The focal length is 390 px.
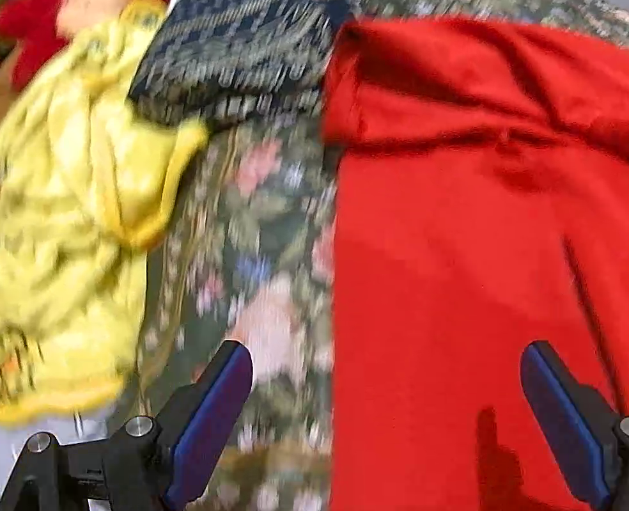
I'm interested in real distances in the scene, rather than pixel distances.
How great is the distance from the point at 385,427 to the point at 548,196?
0.163 meters

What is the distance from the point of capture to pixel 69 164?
299mm

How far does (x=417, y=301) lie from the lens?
0.183 m

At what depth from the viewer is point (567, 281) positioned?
168mm

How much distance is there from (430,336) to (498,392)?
4.0cm

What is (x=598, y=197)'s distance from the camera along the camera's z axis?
0.191 metres

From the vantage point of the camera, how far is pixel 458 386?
0.501 ft

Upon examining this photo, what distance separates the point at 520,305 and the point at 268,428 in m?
0.132

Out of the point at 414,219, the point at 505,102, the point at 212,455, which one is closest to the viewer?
the point at 212,455

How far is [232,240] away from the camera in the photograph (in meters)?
0.263

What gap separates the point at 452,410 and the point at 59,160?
361 millimetres

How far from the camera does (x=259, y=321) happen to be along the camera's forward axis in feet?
0.665

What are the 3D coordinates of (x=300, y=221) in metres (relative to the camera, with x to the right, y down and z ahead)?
(-0.010, -0.023, 0.265)

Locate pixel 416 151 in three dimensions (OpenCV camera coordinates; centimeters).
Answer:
(6.7, -7.0, 25.1)

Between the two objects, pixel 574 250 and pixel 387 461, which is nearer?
pixel 387 461

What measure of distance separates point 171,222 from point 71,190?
101 mm

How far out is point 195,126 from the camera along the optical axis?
32.5 cm

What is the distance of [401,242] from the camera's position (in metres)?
0.207

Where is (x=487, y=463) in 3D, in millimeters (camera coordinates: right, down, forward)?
(64, 84, 129)

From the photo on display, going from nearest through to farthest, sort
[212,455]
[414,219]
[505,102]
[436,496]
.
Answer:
[212,455] → [436,496] → [414,219] → [505,102]

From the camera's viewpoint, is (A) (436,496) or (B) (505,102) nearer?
(A) (436,496)

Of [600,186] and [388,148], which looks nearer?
[600,186]

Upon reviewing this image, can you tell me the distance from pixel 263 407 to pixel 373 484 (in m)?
0.064
